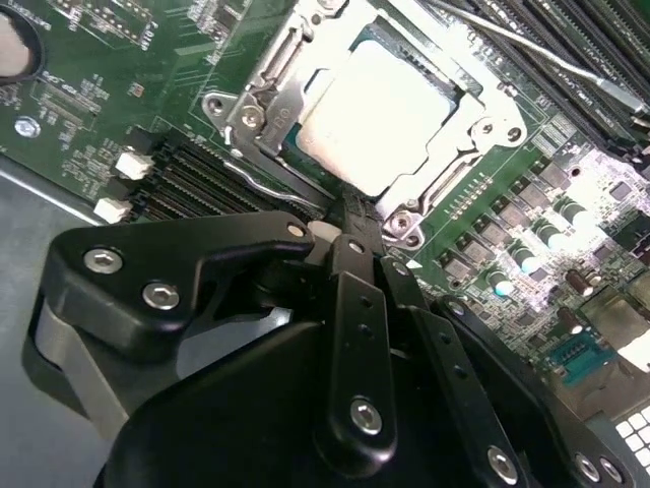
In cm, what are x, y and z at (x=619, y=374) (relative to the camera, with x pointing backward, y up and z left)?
(-18.4, -6.1, -13.7)

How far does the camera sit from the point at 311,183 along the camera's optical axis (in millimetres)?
152

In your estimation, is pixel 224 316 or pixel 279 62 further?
pixel 279 62

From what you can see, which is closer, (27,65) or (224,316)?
(224,316)

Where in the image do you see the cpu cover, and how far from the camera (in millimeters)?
[266,102], 138 millimeters

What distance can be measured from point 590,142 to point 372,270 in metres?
0.105

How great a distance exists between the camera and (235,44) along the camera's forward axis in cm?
13.3

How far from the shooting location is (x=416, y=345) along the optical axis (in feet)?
0.297

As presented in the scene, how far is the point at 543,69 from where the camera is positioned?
0.136 m

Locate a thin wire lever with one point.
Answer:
(276, 193)

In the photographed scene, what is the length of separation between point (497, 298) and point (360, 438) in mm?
149

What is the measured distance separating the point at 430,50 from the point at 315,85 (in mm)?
39

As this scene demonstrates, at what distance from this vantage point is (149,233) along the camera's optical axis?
0.273 feet

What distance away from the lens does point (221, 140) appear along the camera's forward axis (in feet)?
0.489

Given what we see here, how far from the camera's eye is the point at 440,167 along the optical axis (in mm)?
149

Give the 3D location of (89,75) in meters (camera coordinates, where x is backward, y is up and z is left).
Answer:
(-0.137, 0.057, 0.080)

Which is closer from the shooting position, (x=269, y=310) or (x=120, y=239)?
(x=120, y=239)

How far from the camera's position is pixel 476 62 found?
0.443 ft

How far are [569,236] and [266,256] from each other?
138 millimetres
